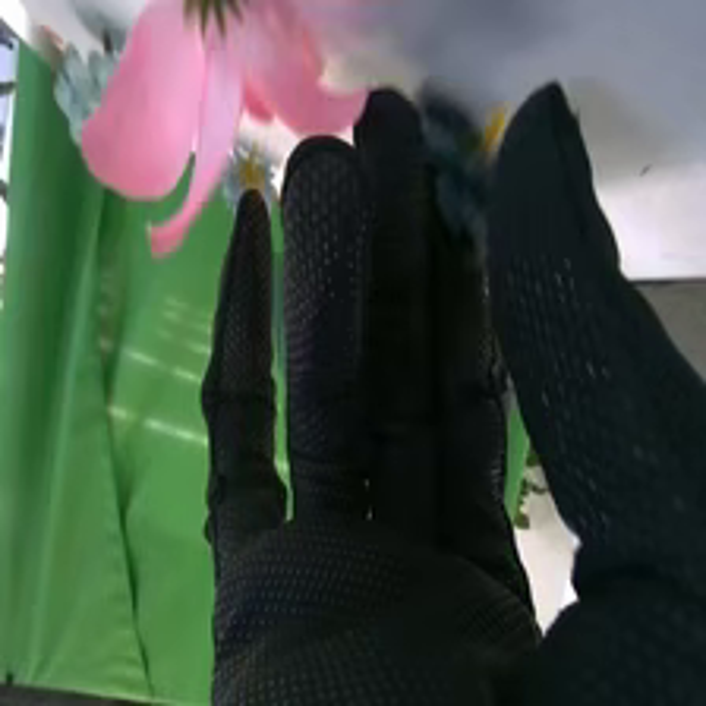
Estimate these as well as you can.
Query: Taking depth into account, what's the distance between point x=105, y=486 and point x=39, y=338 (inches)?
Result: 13.4 in
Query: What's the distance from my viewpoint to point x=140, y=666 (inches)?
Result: 53.6 in
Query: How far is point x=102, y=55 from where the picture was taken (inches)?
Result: 6.3 in
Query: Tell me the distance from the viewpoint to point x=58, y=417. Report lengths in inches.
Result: 44.3 in
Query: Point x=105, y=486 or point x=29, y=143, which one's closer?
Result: point x=29, y=143
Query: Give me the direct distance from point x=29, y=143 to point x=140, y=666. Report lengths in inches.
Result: 42.7 in
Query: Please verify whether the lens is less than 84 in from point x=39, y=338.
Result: yep
